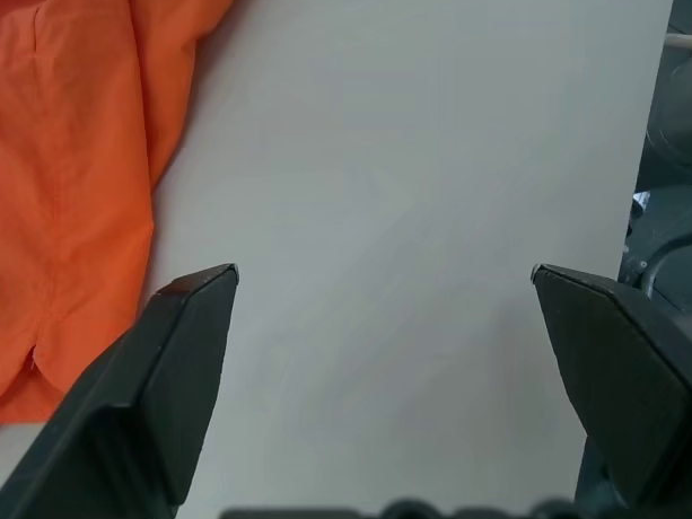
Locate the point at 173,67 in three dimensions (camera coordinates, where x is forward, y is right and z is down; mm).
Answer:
(192, -75, -84)

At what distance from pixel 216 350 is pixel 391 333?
6.6 cm

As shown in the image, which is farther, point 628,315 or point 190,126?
point 190,126

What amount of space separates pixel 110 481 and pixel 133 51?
0.190 metres

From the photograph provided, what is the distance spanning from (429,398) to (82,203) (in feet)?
0.488

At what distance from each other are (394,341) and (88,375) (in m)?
0.092

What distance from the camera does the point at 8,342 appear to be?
17.3cm

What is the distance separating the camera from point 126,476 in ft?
0.200

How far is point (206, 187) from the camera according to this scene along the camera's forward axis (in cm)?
18.7

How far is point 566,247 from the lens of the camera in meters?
0.135

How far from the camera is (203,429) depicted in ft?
0.255

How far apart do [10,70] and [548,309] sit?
0.221 metres

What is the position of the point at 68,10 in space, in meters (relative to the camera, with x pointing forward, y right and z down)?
(0.190, -0.120, -0.108)

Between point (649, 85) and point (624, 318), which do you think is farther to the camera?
point (649, 85)

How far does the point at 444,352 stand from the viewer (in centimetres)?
13.1

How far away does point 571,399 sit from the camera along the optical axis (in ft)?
0.287

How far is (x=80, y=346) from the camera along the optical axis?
0.165m

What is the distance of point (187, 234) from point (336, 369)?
0.283 feet

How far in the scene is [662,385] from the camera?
62 mm

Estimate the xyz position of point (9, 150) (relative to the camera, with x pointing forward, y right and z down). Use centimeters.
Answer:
(17.6, -13.5, -4.4)

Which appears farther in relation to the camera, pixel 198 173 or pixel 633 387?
pixel 198 173
